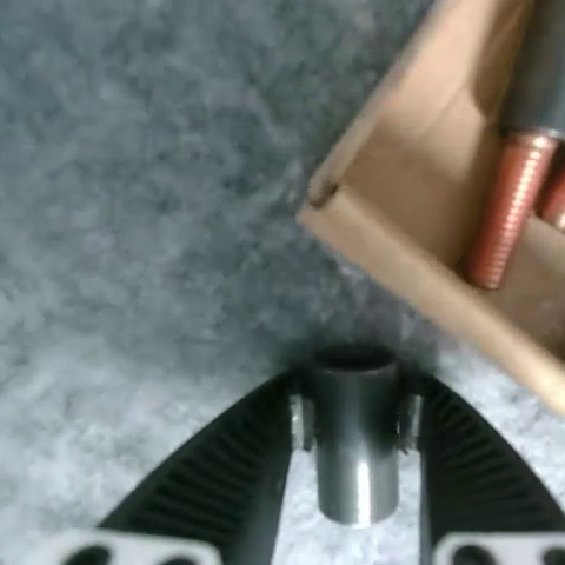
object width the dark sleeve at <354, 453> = 1.6 centimetres
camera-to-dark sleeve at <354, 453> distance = 10.1 centimetres
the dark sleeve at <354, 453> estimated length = 3.4 centimetres
